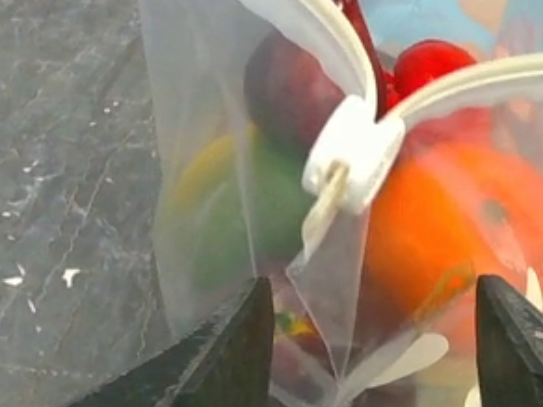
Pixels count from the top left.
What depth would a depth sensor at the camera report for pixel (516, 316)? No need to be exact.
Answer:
11cm from the camera.
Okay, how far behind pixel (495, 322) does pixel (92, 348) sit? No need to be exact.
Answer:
My estimate is 23cm.
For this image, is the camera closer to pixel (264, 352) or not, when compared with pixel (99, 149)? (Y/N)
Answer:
Y.
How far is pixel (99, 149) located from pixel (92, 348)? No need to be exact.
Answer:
Estimated: 13cm.
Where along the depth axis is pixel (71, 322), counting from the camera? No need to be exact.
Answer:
Roughly 35cm from the viewpoint.
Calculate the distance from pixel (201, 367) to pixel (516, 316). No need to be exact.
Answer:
Roughly 5cm.
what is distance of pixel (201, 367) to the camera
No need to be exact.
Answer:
It's roughly 10cm from the lens.
